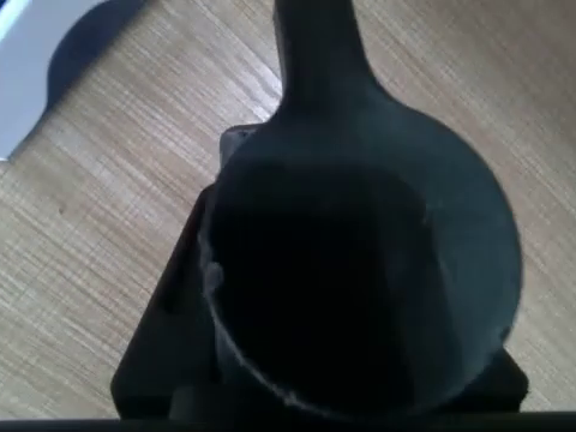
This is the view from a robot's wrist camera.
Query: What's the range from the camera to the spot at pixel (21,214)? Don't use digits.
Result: fifteen centimetres
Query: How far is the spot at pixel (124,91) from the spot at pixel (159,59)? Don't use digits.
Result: two centimetres
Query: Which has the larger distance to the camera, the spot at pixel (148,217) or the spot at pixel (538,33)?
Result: the spot at pixel (538,33)
